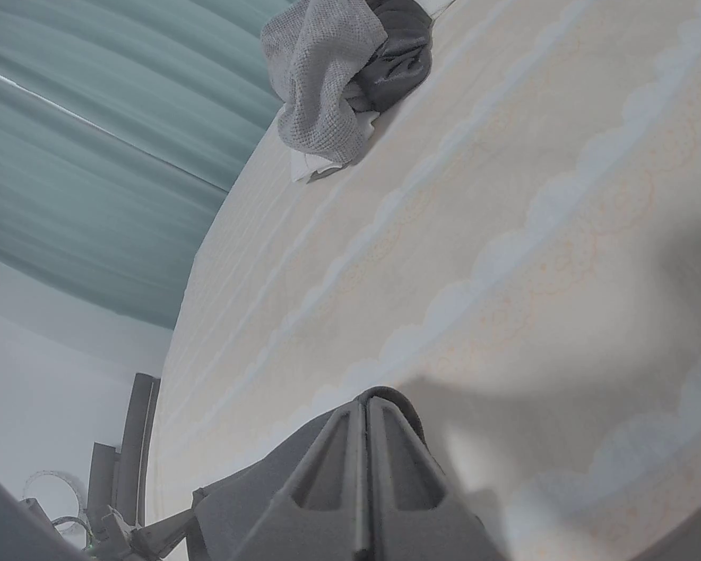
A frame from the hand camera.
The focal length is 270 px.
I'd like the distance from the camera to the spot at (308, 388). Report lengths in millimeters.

164 mm

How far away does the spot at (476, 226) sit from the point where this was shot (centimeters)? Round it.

11 cm

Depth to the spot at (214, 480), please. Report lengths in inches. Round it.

10 in

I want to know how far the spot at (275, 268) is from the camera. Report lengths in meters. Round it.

0.28 m

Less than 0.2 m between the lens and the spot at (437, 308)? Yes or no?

yes

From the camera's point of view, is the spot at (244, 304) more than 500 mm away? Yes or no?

no

